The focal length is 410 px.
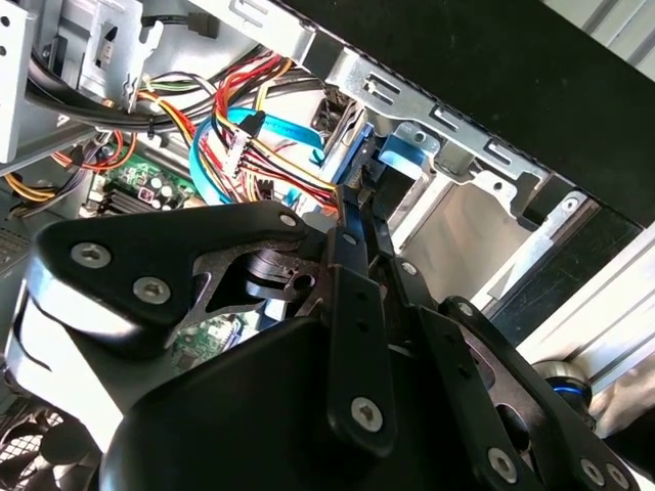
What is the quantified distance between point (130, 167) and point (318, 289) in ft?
0.893

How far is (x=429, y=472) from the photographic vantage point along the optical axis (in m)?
0.068

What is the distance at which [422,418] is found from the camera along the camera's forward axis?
78 mm

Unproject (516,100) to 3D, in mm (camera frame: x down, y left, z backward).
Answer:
(-44, -58, -123)

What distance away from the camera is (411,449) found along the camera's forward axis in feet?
0.232

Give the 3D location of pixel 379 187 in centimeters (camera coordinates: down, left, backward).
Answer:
(-2.2, -2.1, -16.3)

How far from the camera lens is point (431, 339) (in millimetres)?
92

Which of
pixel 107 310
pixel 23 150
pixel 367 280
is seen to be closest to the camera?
pixel 107 310

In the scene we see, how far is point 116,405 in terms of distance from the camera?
0.207 ft

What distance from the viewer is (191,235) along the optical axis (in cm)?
9.0

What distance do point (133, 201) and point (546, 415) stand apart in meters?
0.316

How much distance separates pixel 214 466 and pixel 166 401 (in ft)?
0.041

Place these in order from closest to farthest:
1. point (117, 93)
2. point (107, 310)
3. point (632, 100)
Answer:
point (107, 310) → point (632, 100) → point (117, 93)

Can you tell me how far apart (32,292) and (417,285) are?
0.310ft

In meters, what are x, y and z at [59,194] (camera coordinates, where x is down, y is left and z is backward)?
(-0.038, 0.209, -0.315)

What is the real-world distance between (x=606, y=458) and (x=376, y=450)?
6.0 cm

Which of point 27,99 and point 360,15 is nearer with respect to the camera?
point 360,15

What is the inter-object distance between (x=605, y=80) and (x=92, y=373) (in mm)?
150

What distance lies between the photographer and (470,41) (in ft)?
0.383

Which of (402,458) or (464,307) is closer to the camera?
(402,458)

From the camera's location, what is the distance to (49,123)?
0.237 metres

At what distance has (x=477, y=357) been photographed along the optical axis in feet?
0.359
